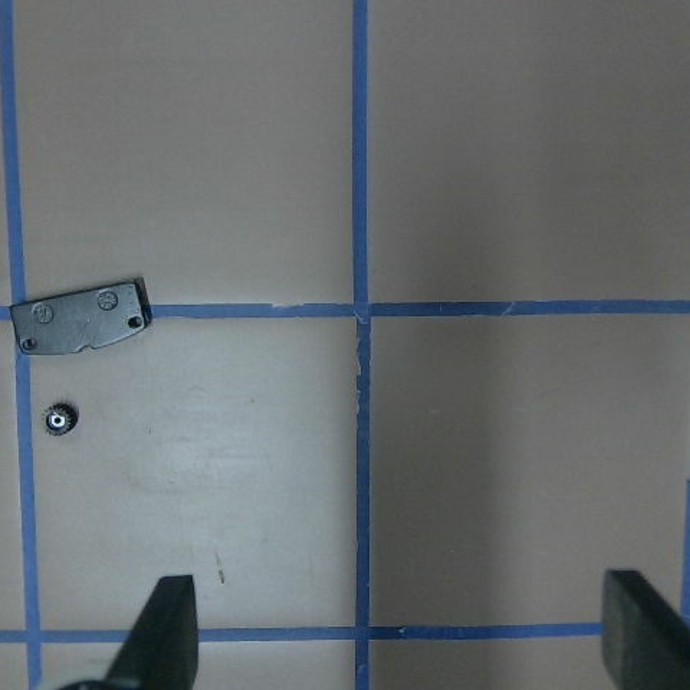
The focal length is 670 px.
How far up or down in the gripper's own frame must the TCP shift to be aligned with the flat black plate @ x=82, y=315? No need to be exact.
up by 0.05 m
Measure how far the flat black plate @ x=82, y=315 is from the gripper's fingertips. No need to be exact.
~0.36 m
